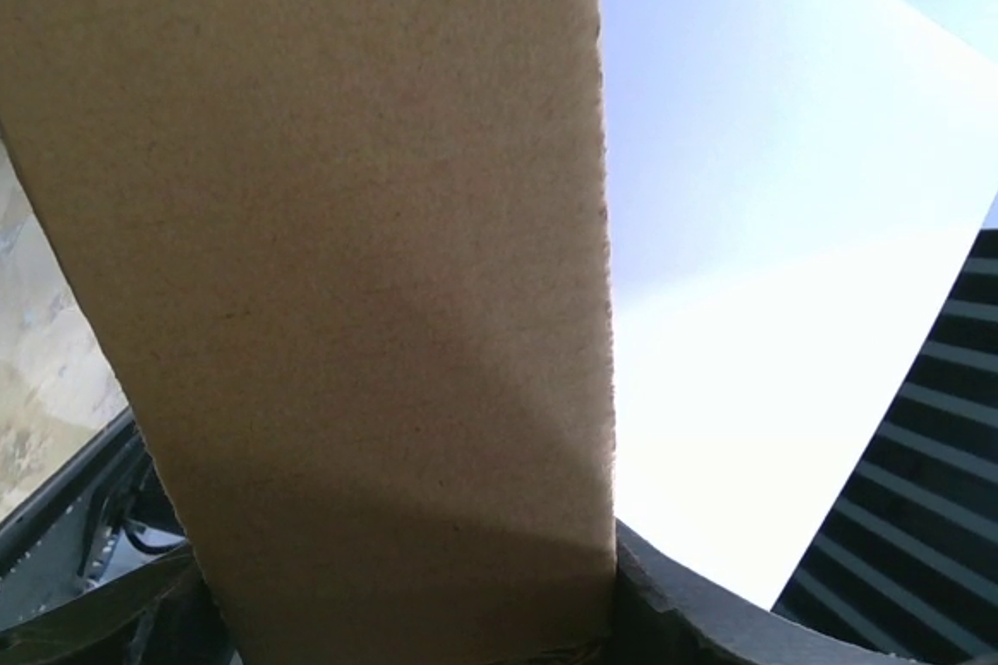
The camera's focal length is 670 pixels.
How far sideways must you move the gripper to be aligned with the small cardboard box near (314, 196)? No need to be exact.
10 mm left.
